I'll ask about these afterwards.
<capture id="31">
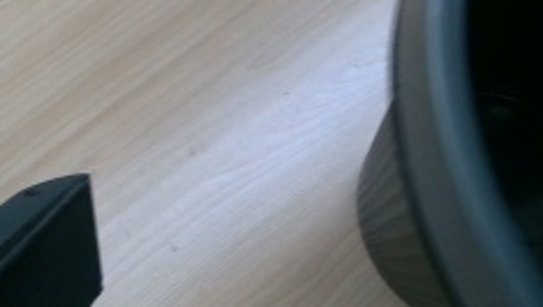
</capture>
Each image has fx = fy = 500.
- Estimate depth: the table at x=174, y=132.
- It's 41.8 centimetres away.
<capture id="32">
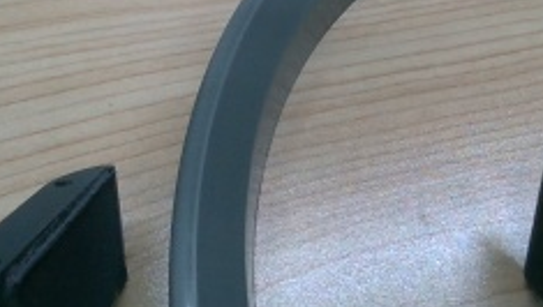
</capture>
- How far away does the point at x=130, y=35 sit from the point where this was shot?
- The camera is 13.5 centimetres from the point at x=130, y=35.
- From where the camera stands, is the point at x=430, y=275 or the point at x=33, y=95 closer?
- The point at x=430, y=275 is nearer the lens.
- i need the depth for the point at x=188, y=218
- I'd say 8.3 centimetres.
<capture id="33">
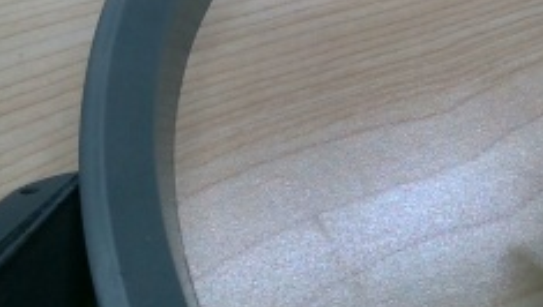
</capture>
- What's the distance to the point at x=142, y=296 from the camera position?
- Estimated at 7.0 centimetres.
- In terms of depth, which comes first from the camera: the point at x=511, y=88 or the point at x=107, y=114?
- That's the point at x=107, y=114.
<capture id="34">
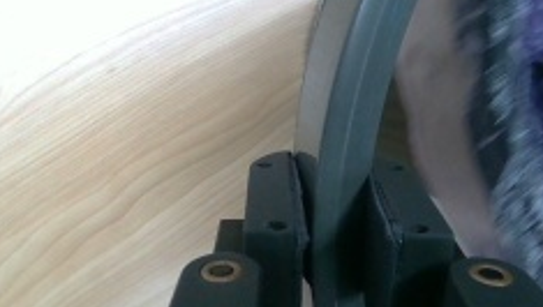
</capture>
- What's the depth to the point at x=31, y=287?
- It's 38.6 centimetres away.
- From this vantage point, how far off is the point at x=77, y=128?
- The camera is 38.0 centimetres from the point at x=77, y=128.
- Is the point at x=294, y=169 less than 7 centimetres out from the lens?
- Nope.
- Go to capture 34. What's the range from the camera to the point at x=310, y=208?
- 9.5 centimetres.
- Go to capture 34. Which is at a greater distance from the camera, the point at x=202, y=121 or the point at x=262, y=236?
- The point at x=202, y=121, by depth.
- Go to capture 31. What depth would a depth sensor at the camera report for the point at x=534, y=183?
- Depth: 35.7 centimetres.
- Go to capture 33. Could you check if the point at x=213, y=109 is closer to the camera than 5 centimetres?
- Nope.
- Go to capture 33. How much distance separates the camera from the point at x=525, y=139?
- It's roughly 11.4 centimetres from the lens.
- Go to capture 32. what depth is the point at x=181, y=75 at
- The point at x=181, y=75 sits about 12.8 centimetres away.
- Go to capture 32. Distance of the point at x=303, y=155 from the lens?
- The depth is 11.6 centimetres.
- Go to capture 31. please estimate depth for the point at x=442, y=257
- The depth is 12.8 centimetres.
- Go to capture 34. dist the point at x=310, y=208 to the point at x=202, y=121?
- My estimate is 31.2 centimetres.
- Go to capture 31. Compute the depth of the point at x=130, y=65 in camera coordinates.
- Around 43.2 centimetres.
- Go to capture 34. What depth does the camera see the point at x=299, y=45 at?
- The camera is 40.8 centimetres from the point at x=299, y=45.
